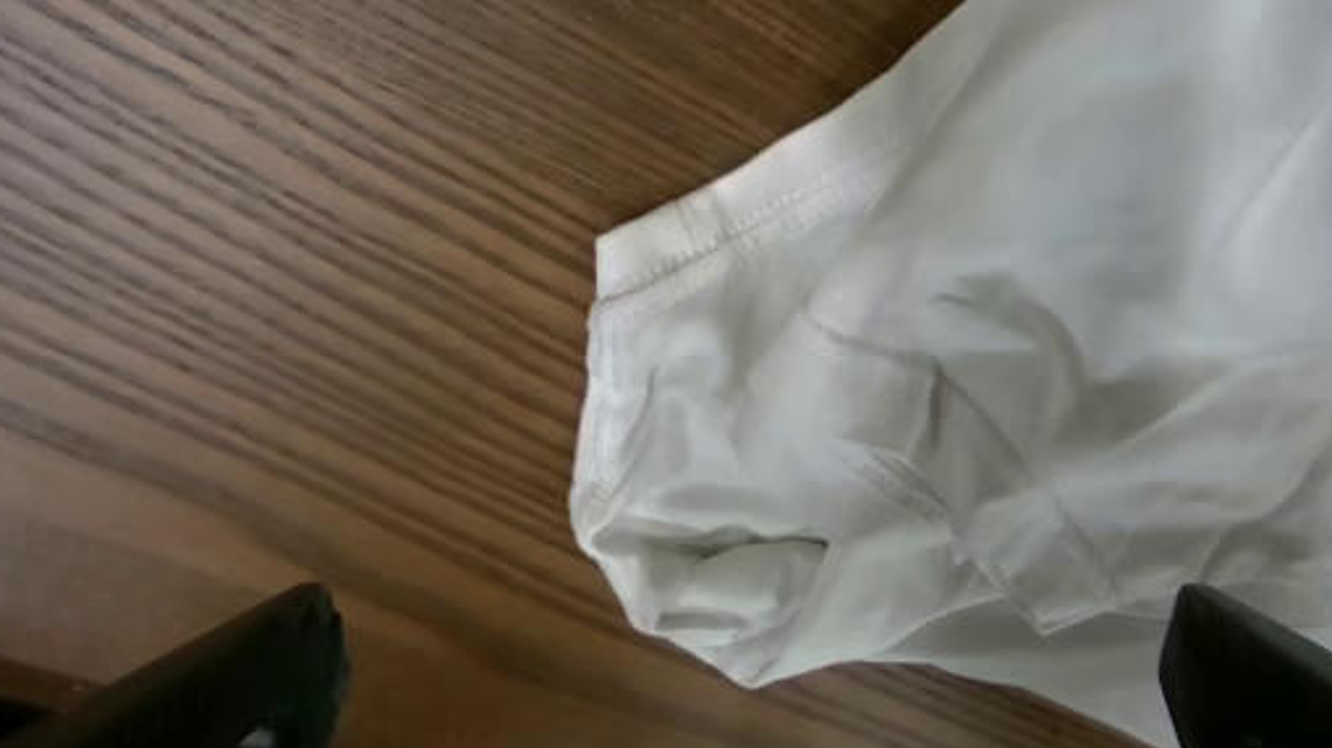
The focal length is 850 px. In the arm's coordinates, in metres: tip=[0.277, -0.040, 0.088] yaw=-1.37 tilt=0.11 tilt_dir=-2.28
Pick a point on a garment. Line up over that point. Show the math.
Garment: pixel (1116, 328)
Spot straight below the gripper: (726, 241)
Offset right in the picture ≈ 0.090 m
Offset up in the picture ≈ -0.023 m
Picture right, in the arm's axes = (cos(yaw), sin(yaw)) = (cos(-1.37), sin(-1.37)) = (0.199, -0.980)
Picture up, in the arm's axes = (-sin(yaw), cos(yaw)) = (0.980, 0.199)
Move = offset right × picture right + offset up × picture up = 0.090 × (0.199, -0.980) + (-0.023) × (0.980, 0.199) = (-0.005, -0.093) m
Target = tip + move = (0.277, -0.040) + (-0.005, -0.093) = (0.272, -0.133) m
Distance to move = √((-0.005)² + (-0.093)²) = 0.093 m
Lined up already (within 0.02 m)? 0.093 ≥ 0.02, so no
